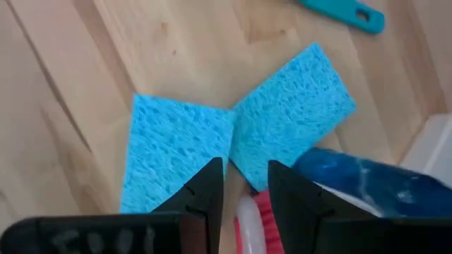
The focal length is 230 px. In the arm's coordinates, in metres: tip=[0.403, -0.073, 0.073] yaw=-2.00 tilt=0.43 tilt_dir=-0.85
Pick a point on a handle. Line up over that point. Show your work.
Handle: at (354, 11)
Spot straight below the gripper: (228, 159)
Gap right in the picture ≈ 0.103 m
Gap up in the picture ≈ 0.115 m
Picture right, in the arm's axes = (cos(yaw), sin(yaw)) = (cos(-2.00), sin(-2.00)) = (-0.416, -0.909)
Picture up, in the arm's axes = (-sin(yaw), cos(yaw)) = (0.909, -0.416)
Move = gap right × picture right + gap up × picture up = 0.103 × (-0.416, -0.909) + 0.115 × (0.909, -0.416) = (0.062, -0.141) m
Target = tip + move = (0.403, -0.073) + (0.062, -0.141) = (0.465, -0.214) m
Length of the move = √(0.062² + (-0.141)²) = 0.154 m
Lined up to begin with (within 0.02 m)? 0.154 ≥ 0.02, so no
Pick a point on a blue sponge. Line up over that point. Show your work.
Blue sponge: at (294, 109)
Spot straight below the gripper: (228, 159)
Gap right in the picture ≈ 0.048 m
Gap up in the picture ≈ 0.035 m
Picture right, in the arm's axes = (cos(yaw), sin(yaw)) = (cos(-2.00), sin(-2.00)) = (-0.416, -0.909)
Picture up, in the arm's axes = (-sin(yaw), cos(yaw)) = (0.909, -0.416)
Move = gap right × picture right + gap up × picture up = 0.048 × (-0.416, -0.909) + 0.035 × (0.909, -0.416) = (0.012, -0.058) m
Target = tip + move = (0.403, -0.073) + (0.012, -0.058) = (0.415, -0.131) m
Length of the move = √(0.012² + (-0.058)²) = 0.059 m
Lined up to begin with (within 0.02 m)? 0.059 ≥ 0.02, so no
